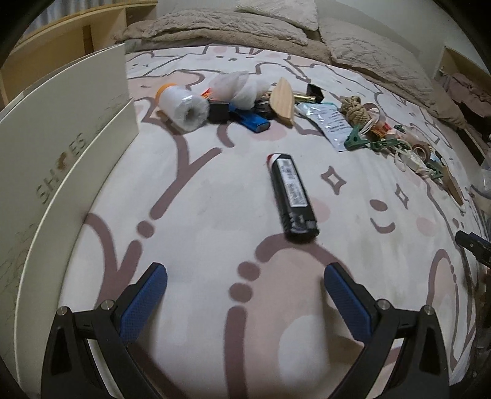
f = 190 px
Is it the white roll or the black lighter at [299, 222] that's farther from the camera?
Probably the white roll.
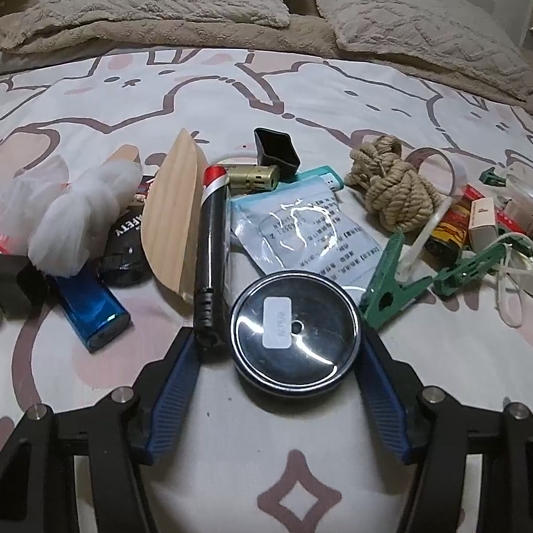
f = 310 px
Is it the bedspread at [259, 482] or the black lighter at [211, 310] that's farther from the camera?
Probably the black lighter.
